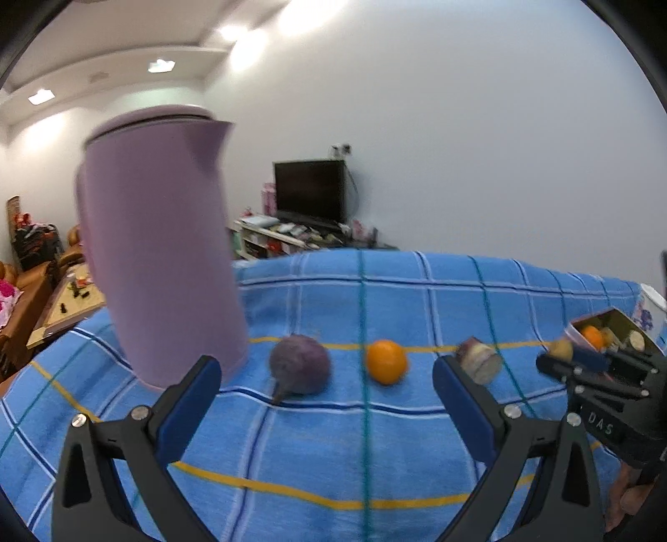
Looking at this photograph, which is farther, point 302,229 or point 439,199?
point 302,229

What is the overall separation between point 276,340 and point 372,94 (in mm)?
1701

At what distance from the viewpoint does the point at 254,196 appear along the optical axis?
2.655 meters

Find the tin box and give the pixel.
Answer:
[605, 334]

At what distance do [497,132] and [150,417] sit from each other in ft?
4.867

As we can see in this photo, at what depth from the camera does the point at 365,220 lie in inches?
67.09

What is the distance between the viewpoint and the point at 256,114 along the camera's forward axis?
219.1 centimetres

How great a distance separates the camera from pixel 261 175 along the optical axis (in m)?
2.449

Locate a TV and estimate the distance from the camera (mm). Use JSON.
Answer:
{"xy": [311, 190], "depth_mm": 1788}

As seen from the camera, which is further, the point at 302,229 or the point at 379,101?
the point at 302,229

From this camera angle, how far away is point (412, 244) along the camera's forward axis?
150.1 cm

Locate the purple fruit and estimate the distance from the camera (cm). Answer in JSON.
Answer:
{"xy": [300, 365], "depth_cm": 17.9}

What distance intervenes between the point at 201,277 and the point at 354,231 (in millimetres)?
1475

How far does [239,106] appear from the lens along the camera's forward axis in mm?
2368

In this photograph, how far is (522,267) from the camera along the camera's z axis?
288 mm

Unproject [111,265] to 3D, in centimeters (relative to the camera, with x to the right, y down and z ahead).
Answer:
(-15.3, -1.4, 13.5)

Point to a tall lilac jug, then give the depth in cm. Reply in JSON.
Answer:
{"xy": [163, 259], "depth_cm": 14.8}

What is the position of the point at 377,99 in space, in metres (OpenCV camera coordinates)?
(0.330, -1.184, 1.291)

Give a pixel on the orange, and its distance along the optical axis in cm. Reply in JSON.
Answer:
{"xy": [387, 361], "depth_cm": 20.1}

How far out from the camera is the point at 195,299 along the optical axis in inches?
6.86

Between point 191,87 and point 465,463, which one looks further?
point 191,87

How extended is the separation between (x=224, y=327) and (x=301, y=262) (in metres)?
0.140
